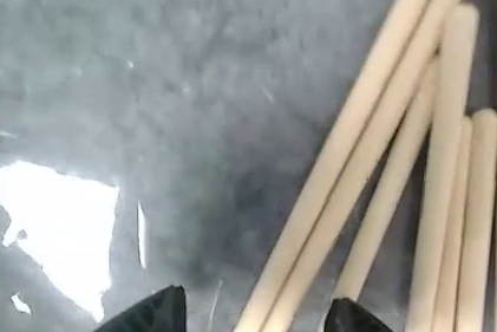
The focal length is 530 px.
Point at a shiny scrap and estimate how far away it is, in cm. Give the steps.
Pixel: (58, 226)
Opposite edges: (3, 236), (110, 245)
Span in the image = √((110 - 3)² + (245 - 236)²) = 107 px
True span ≈ 2.5 cm
Distance from the camera = focal length · true span / span in the image = 530 · 2.5 / 107 = 12.4 cm
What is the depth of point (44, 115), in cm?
11.2
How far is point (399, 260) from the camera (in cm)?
11.8
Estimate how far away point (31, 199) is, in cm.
11.8
